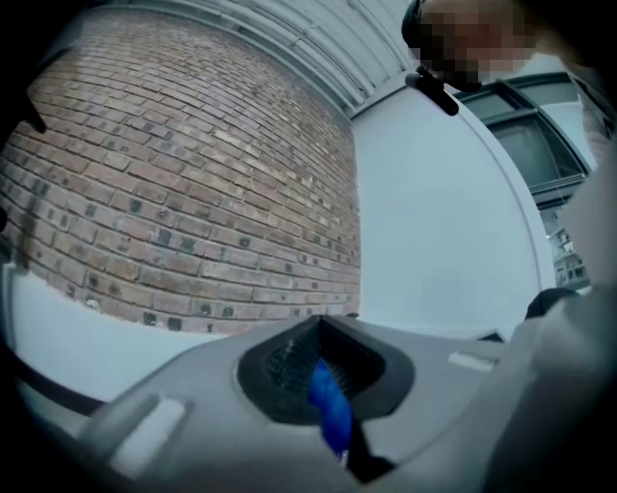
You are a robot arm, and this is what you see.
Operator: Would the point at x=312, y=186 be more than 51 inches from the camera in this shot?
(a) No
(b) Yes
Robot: a
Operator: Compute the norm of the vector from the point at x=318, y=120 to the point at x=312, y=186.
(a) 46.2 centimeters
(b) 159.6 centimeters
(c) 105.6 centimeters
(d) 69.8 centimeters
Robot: d
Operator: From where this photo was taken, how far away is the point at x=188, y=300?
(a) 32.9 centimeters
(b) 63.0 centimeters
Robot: a
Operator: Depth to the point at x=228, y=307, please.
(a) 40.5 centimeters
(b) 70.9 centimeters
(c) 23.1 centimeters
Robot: a
